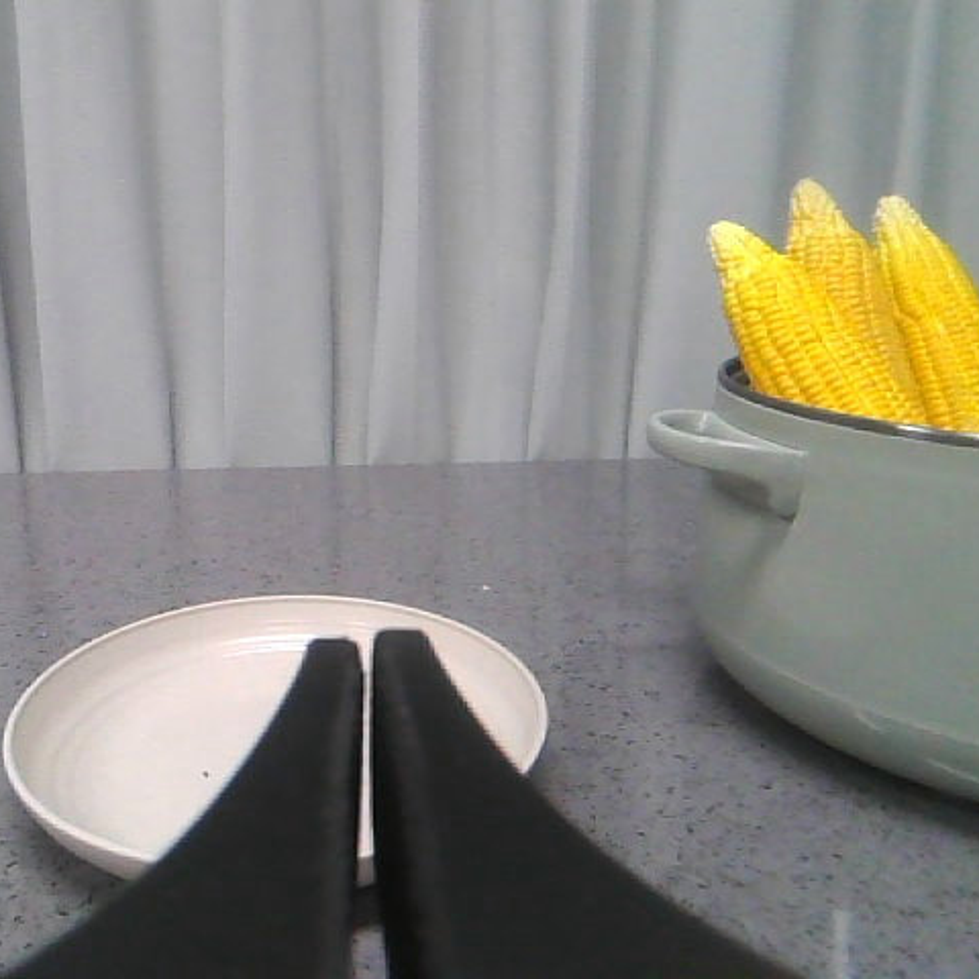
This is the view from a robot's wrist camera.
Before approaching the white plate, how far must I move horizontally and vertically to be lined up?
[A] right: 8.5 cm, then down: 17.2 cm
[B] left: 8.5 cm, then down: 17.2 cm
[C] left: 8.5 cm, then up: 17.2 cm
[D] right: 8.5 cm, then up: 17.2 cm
[B] left: 8.5 cm, then down: 17.2 cm
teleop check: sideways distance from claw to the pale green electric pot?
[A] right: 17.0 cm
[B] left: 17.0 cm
[A] right: 17.0 cm
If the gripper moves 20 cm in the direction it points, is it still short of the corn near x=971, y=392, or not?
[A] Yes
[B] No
[A] Yes
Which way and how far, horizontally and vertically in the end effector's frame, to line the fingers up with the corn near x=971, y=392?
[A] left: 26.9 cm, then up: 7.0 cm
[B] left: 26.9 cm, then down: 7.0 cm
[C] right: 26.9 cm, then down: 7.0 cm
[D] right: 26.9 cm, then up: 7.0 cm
[C] right: 26.9 cm, then down: 7.0 cm
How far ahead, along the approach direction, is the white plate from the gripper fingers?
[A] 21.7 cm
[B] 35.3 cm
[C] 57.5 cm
[A] 21.7 cm
